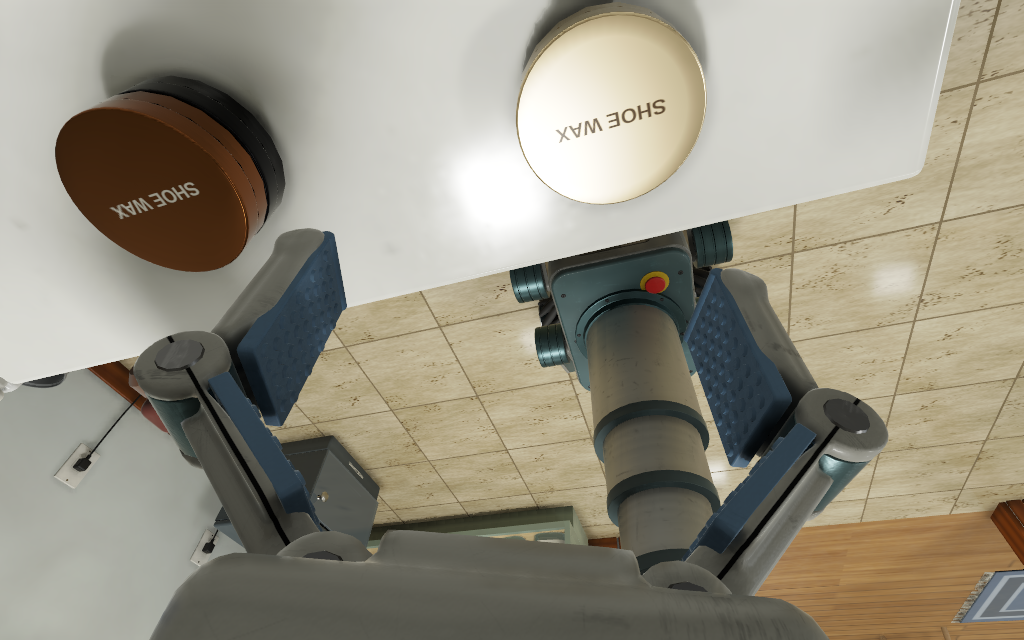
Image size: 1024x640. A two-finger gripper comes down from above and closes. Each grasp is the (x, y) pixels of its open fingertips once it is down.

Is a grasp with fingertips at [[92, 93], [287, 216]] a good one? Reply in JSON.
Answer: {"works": true}

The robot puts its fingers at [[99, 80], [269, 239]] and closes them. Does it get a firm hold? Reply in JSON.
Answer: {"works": true}

